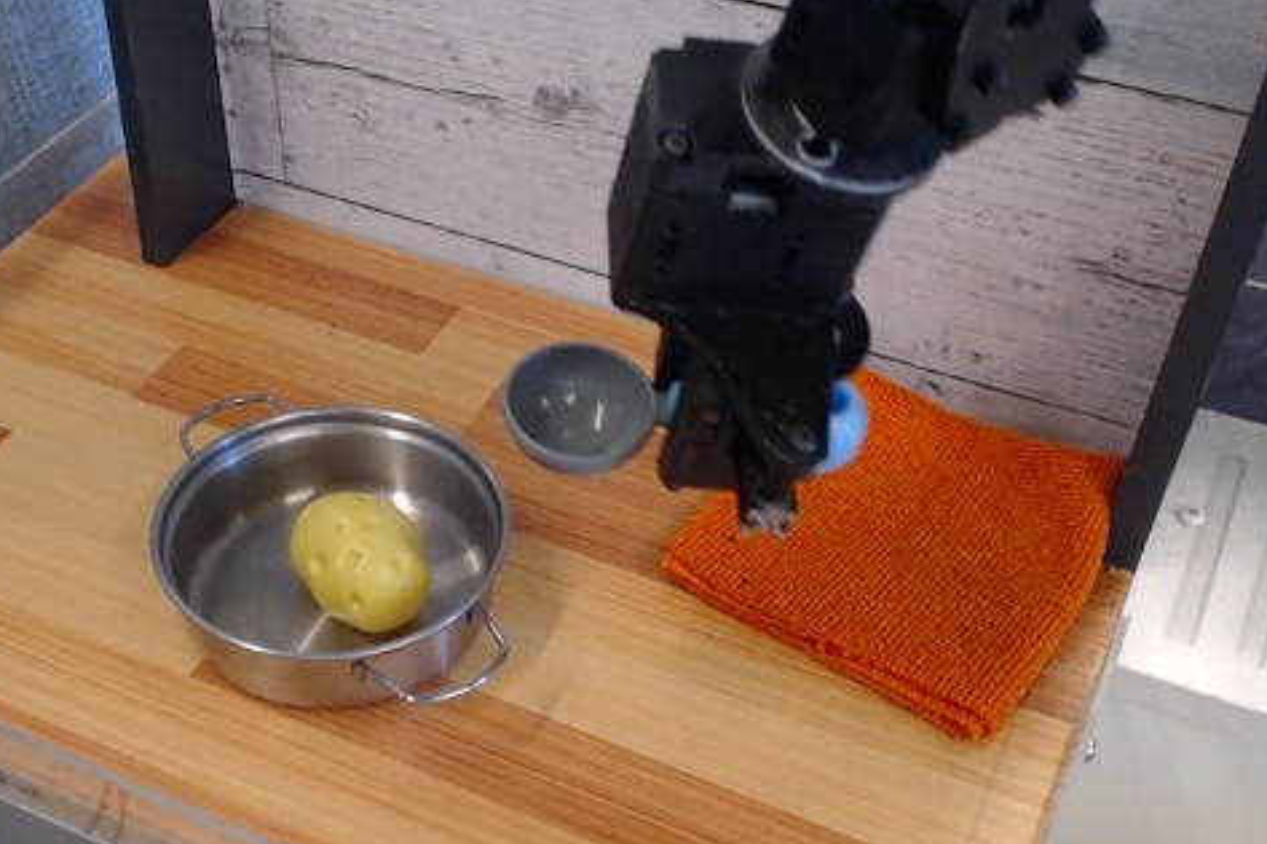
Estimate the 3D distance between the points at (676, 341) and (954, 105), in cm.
12.0
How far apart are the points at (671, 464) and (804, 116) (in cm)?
9.7
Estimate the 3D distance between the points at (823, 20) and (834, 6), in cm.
0.4
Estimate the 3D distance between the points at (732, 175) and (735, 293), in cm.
3.5
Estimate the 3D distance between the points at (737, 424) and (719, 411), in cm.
0.7
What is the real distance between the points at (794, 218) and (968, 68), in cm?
5.0
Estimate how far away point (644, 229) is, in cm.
30.9
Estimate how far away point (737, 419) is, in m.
0.34
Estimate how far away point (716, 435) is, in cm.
34.9
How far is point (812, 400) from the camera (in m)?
0.32
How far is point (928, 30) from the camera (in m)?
0.26
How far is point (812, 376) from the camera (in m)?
0.32
